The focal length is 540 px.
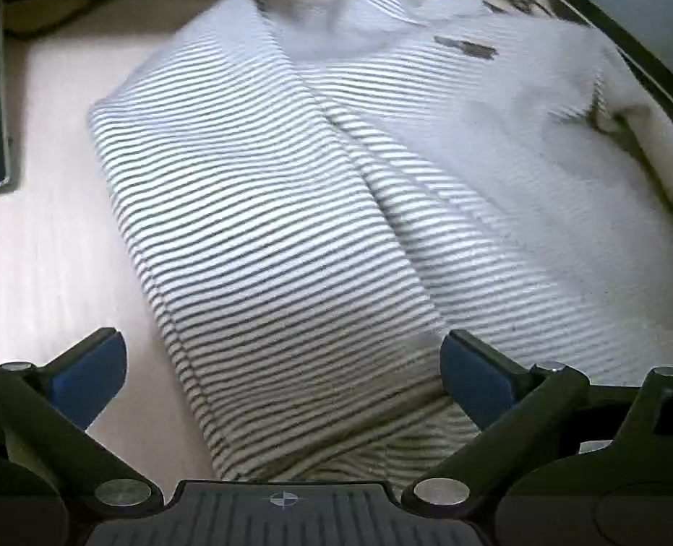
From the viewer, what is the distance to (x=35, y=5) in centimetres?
29.3

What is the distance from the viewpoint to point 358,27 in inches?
12.64

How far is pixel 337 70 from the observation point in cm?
28.4

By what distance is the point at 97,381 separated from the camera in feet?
0.373

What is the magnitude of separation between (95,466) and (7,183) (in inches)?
7.93

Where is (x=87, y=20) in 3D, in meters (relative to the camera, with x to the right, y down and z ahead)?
(-0.163, -0.165, 0.302)

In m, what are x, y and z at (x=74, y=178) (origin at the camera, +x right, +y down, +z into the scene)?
(-0.122, -0.042, 0.230)

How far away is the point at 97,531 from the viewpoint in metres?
0.055

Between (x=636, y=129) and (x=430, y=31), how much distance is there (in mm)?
163

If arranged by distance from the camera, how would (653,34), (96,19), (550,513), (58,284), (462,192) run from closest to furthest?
1. (550,513)
2. (58,284)
3. (462,192)
4. (96,19)
5. (653,34)

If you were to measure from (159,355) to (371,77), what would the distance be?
0.625ft

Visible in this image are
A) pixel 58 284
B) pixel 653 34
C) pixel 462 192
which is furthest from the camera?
pixel 653 34

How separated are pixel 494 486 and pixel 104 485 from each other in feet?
0.169

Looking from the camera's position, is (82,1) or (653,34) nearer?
(82,1)

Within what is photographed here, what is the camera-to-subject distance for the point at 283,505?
63 millimetres

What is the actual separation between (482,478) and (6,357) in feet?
0.584

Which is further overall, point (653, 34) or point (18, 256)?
point (653, 34)

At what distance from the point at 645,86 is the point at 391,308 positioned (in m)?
0.426

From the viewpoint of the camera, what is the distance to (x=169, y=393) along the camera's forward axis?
7.39 inches

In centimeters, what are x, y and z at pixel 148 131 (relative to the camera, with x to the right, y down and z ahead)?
(-7.6, -5.6, 20.5)

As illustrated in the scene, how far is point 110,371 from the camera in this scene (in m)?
0.120

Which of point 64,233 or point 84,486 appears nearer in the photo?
point 84,486

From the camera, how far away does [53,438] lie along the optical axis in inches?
2.82
